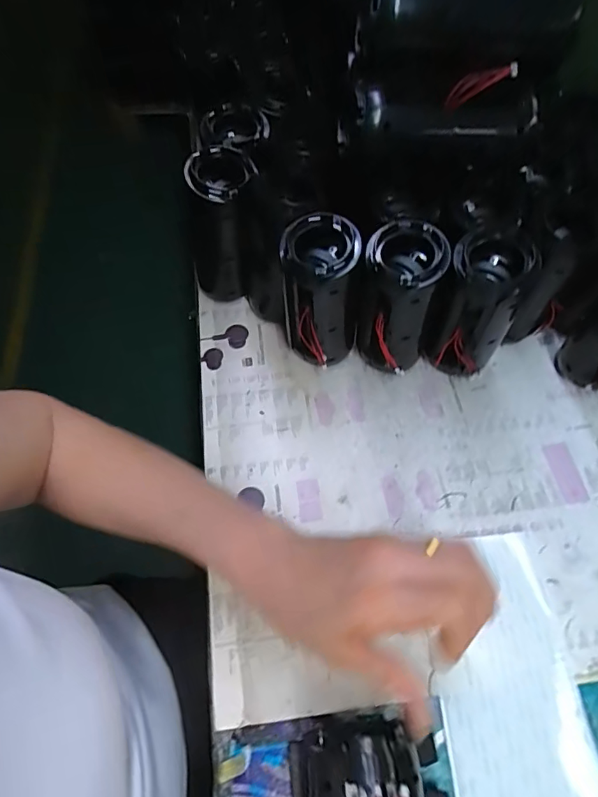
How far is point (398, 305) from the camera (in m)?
0.390
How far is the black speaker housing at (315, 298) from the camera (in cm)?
42.8
